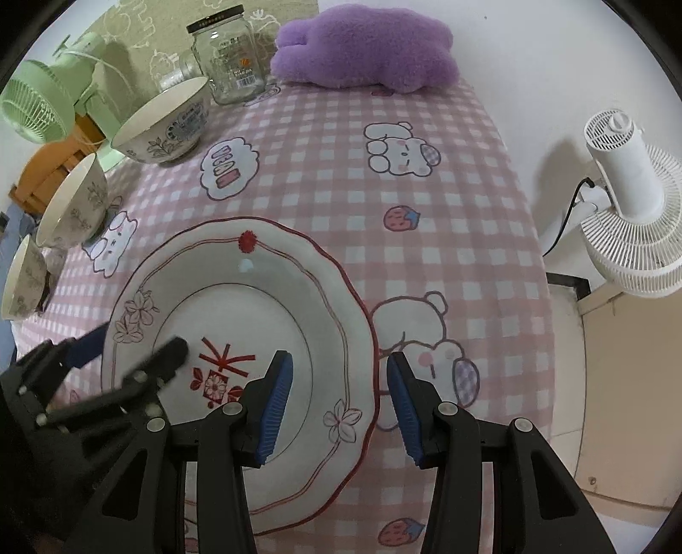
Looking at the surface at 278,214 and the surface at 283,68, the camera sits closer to the surface at 278,214.
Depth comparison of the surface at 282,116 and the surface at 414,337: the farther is the surface at 282,116.
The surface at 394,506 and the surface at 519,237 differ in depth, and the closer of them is the surface at 394,506.
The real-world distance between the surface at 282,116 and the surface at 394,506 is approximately 13 inches.
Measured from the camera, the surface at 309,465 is 4 inches away.
